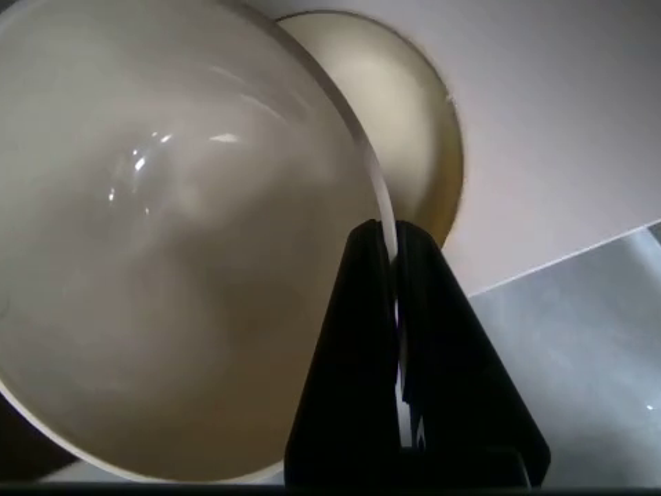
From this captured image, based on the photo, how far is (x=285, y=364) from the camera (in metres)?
0.169

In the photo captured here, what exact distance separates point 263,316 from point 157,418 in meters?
0.052

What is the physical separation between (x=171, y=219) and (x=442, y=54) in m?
0.139

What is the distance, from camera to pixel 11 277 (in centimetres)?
17.4

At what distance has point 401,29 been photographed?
20.8 cm

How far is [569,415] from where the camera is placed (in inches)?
21.41

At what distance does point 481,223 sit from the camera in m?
0.194

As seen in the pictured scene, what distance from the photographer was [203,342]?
0.184 m

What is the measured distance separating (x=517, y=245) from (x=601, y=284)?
0.425m

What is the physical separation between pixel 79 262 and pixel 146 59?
84 millimetres

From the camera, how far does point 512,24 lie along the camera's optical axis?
0.623ft

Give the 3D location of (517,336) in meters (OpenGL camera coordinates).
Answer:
(0.238, -0.113, -0.565)

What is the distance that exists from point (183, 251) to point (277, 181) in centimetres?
5.2

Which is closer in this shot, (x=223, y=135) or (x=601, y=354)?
(x=223, y=135)

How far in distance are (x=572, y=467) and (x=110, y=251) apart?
594 millimetres

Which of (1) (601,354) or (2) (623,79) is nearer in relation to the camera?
(2) (623,79)

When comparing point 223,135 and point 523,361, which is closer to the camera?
point 223,135

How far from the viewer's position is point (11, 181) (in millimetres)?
170

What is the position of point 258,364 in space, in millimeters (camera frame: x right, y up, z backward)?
(-27, -44, -174)

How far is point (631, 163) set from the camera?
0.565 feet

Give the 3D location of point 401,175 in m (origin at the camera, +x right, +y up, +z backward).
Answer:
(0.034, 0.034, -0.214)
